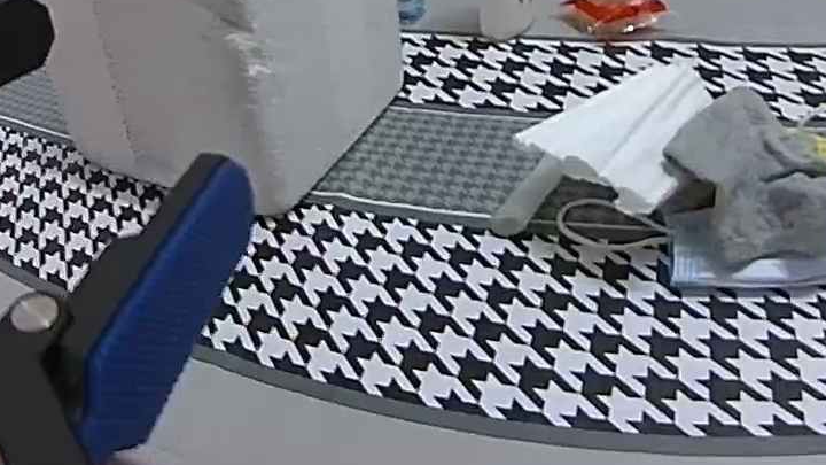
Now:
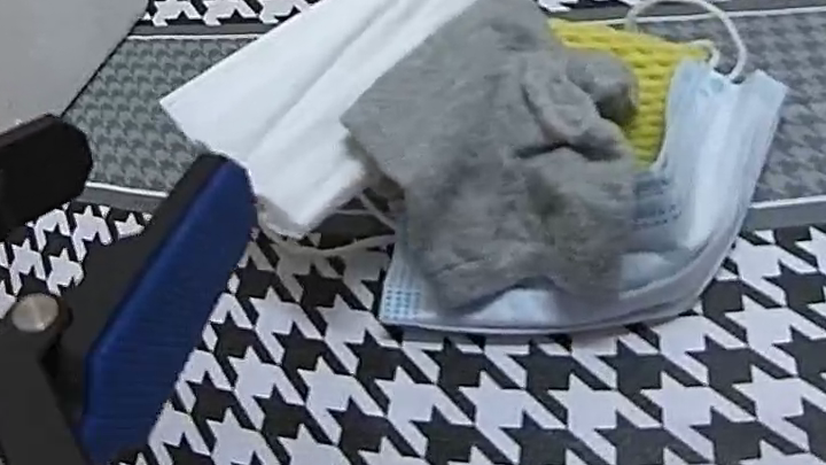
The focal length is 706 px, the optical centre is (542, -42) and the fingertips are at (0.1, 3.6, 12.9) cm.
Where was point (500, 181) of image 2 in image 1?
[754, 194]
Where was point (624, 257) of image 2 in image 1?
out of view
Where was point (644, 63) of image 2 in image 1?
[814, 149]
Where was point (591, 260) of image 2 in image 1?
[820, 228]
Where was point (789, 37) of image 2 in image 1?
out of view
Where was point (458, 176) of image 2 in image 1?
[737, 186]
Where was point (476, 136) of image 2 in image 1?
[745, 165]
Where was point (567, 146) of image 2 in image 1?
[799, 171]
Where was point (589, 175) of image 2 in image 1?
[818, 183]
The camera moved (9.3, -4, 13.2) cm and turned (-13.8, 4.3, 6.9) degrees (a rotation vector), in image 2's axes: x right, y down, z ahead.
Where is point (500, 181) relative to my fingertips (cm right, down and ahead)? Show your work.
Match in image 1: (754, 194)
Lens distortion: too large to triangulate
Depth by eye ~ 18.6 cm
Right of the camera ~ -1.2 cm
Down from the camera ~ 6.1 cm
From the fingertips = (right, down, depth) - fingertips = (-1.2, 6.1, 18.6) - (0.1, 3.6, 12.9) = (-1.3, 2.5, 5.7) cm
Between the fingers? no
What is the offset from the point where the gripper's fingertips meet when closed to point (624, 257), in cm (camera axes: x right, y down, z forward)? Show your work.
Match in image 1: out of view, so can't triangulate
Depth by eye ~ 16.7 cm
Right of the camera ~ 2.1 cm
Down from the camera ~ 7.6 cm
From the fingertips = (right, down, depth) - fingertips = (2.1, 7.6, 16.7) - (0.1, 3.6, 12.9) = (2.0, 4.0, 3.8) cm
Between the fingers? no
